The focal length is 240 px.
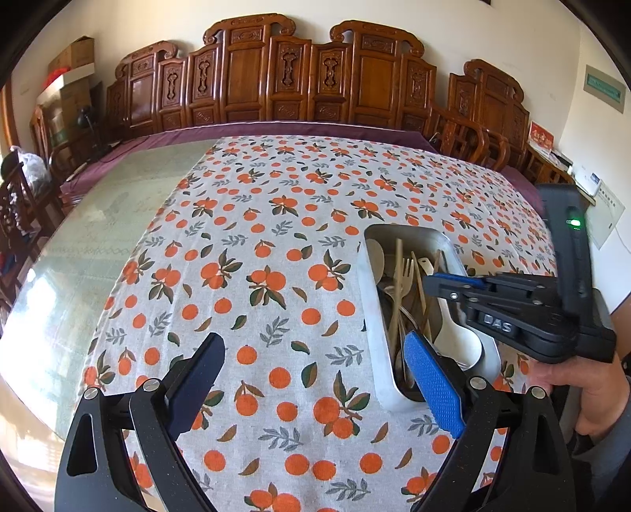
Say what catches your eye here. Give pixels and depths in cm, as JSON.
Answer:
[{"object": "tray", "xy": [370, 299], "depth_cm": 23.6}]

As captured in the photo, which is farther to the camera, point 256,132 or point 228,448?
point 256,132

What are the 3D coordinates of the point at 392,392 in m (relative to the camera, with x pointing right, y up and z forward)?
(0.062, -0.100, 0.169)

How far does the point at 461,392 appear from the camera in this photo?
6.4 cm

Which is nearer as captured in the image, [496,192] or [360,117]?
[496,192]

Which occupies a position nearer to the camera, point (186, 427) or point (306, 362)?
point (186, 427)

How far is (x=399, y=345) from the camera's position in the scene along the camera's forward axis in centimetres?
23.7

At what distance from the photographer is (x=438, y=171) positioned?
1.834 ft

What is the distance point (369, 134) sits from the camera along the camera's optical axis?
3.378ft

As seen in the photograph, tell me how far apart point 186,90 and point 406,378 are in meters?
1.614

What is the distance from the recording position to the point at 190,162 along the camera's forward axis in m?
0.510

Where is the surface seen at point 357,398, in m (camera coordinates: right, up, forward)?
(0.041, -0.125, 0.206)

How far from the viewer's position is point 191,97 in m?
1.009

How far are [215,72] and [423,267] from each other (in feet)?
4.744

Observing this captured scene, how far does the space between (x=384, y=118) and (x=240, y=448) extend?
144.2cm

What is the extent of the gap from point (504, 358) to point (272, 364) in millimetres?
290

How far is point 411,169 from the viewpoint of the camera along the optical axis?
0.544m

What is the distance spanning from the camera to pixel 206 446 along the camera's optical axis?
0.529 ft
